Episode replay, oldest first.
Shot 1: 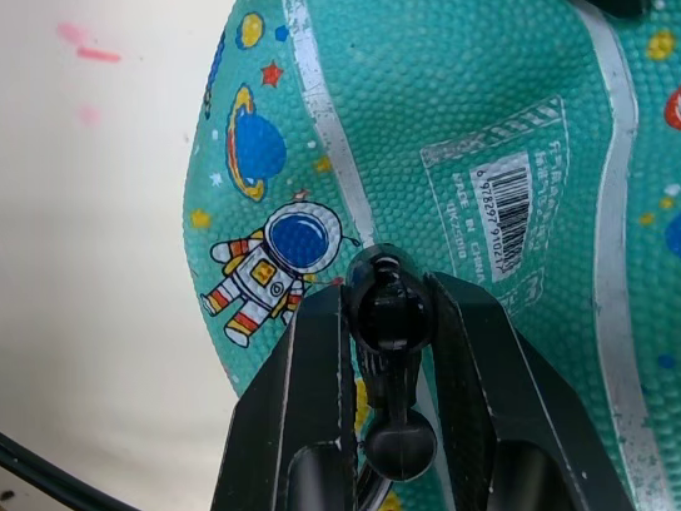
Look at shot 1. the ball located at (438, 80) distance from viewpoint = 11.0 cm
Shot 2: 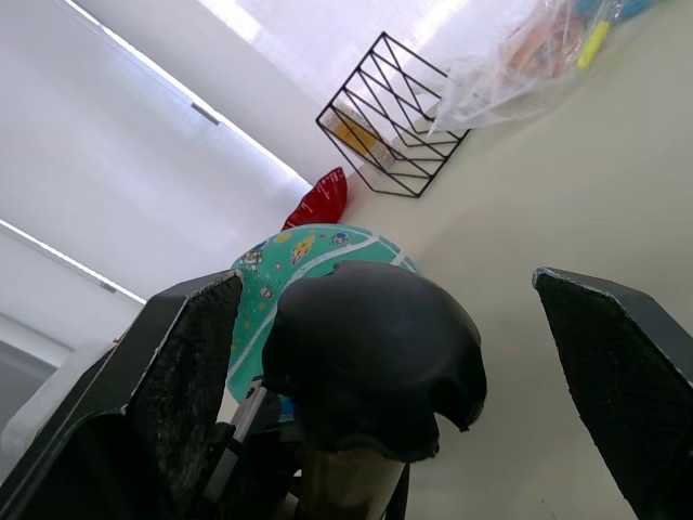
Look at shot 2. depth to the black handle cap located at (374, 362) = 8.0 cm
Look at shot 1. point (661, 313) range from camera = 8.1 cm
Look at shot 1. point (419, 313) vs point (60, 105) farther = point (60, 105)
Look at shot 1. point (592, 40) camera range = 10.2 cm
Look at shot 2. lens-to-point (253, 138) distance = 105.6 cm
